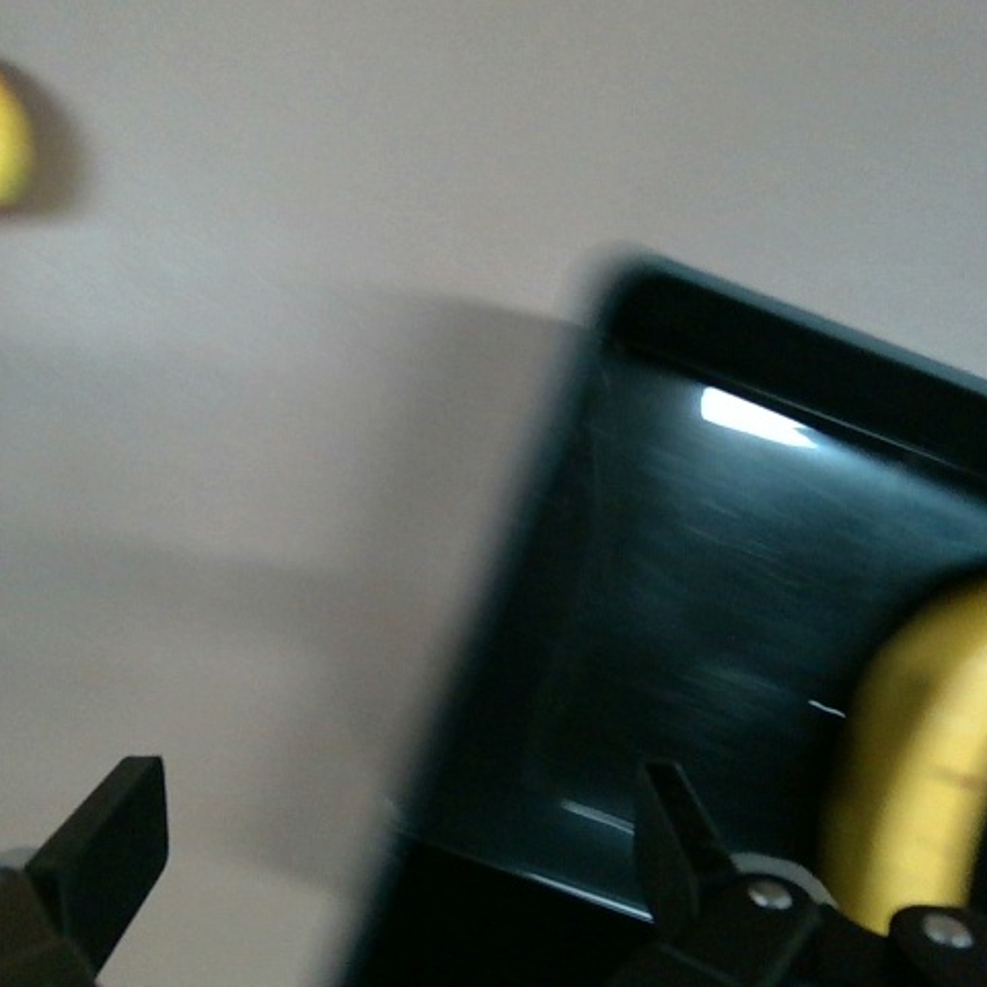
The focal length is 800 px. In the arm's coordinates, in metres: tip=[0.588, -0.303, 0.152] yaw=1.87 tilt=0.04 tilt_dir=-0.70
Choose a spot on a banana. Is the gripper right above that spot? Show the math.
Banana: at (963, 679)
Going straight down, the gripper lands at: (438, 614)
Error right in the image ≈ 0.184 m
Error up in the image ≈ -0.016 m
Image right, in the arm's axes = (cos(yaw), sin(yaw)) = (cos(1.87), sin(1.87)) = (-0.295, 0.956)
Image up, in the arm's axes = (-sin(yaw), cos(yaw)) = (-0.956, -0.295)
Move = error right × image right + error up × image up = 0.184 × (-0.295, 0.956) + (-0.016) × (-0.956, -0.295) = (-0.039, 0.181) m
Goal = tip + move = (0.588, -0.303) + (-0.039, 0.181) = (0.549, -0.122) m
Length of the move = √((-0.039)² + 0.181²) = 0.185 m
Lined up (within 0.02 m)? 0.185 ≥ 0.02, so no
